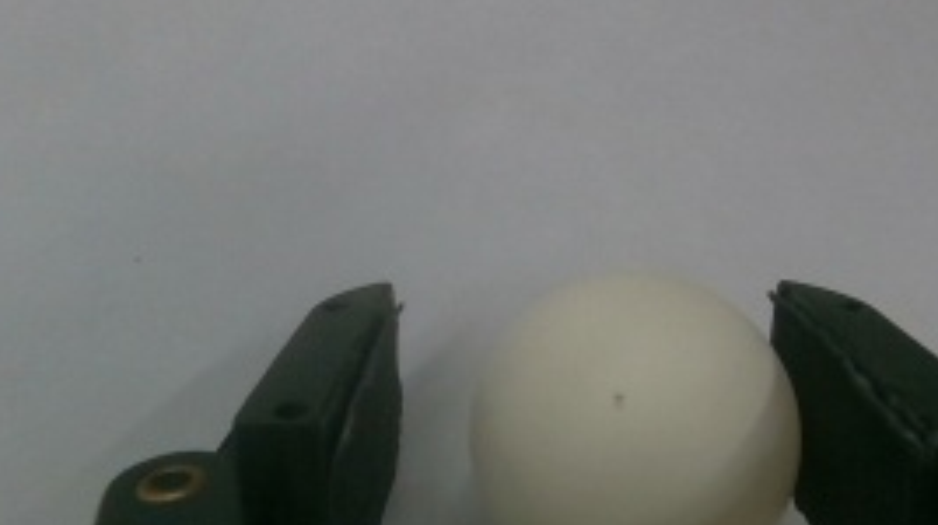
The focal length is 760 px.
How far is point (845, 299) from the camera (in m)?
0.09
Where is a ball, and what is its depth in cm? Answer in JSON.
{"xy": [635, 439], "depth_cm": 8.1}
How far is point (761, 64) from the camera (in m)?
0.17
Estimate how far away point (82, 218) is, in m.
0.13
